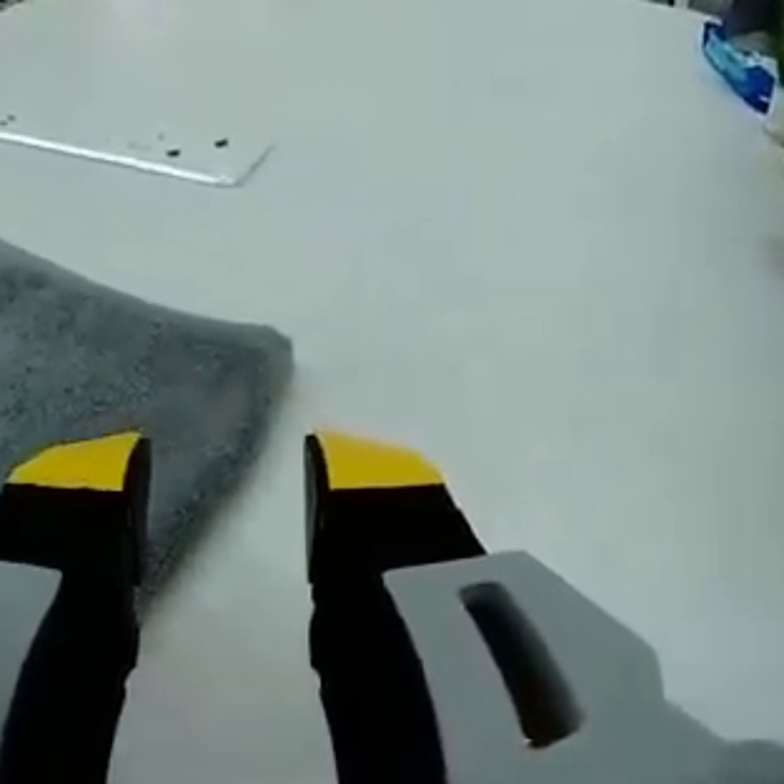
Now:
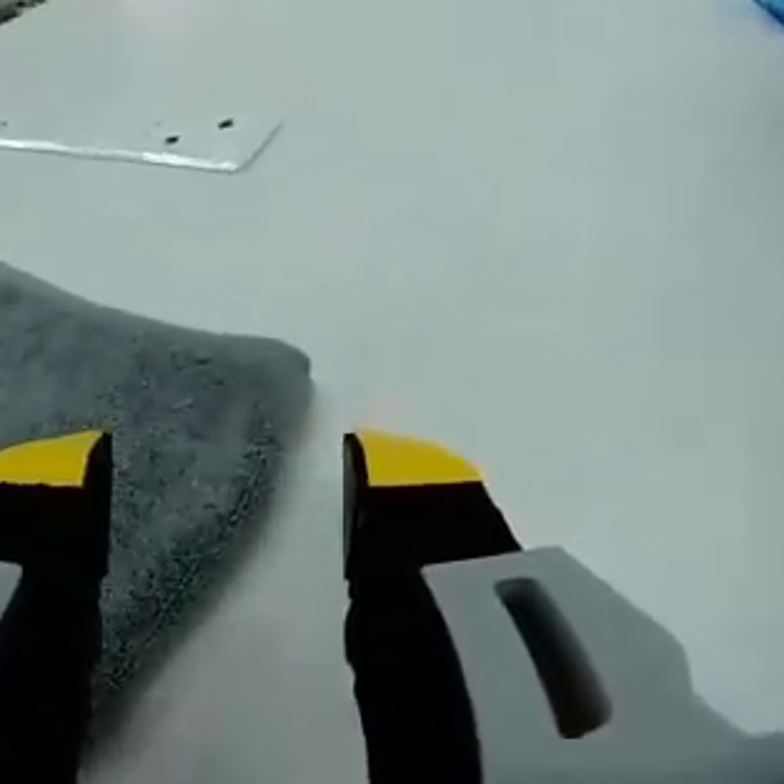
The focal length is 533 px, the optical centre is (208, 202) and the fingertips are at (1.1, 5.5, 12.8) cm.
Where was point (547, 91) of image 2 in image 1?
[509, 139]
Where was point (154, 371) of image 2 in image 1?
[169, 348]
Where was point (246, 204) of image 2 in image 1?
[239, 215]
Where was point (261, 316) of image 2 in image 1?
[254, 309]
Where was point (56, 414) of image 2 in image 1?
[89, 379]
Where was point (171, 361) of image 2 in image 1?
[183, 341]
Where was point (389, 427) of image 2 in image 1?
[354, 429]
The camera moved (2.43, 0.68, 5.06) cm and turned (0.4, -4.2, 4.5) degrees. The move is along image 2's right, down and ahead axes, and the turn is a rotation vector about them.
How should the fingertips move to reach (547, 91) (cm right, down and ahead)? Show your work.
Match in image 1: (509, 139)
Lens distortion: too large to triangulate
Depth: about 25.8 cm
Right of the camera: about 19.5 cm
Down from the camera: about -6.4 cm
From the fingertips = (right, down, depth) - fingertips = (19.5, -6.4, 25.8) - (1.1, 5.5, 12.8) = (18.4, -11.9, 13.0) cm
Between the fingers? no
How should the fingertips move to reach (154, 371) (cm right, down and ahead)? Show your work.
Match in image 1: (169, 348)
Lens distortion: small
Corrected for the turn = (169, 348) rotated by (-0.4, 4.2, -4.5) degrees = (220, 353)
Shift in x = 220 - 154 = 66 px
Pixels from centre = 220 - 208 = 12 px
Depth = (focal length * move right - pixels from centre * move ahead) / shift = (533 * 2.43 - 12 * 5.06) / 66 = (1295.19 - 60.72) / 66 = 1234.47 / 66 = 18.7 cm
Right of the camera: about -2.0 cm
Down from the camera: about 6.2 cm
From the fingertips = (right, down, depth) - fingertips = (-2.0, 6.2, 18.7) - (1.1, 5.5, 12.8) = (-3.1, 0.7, 5.9) cm
Between the fingers? no
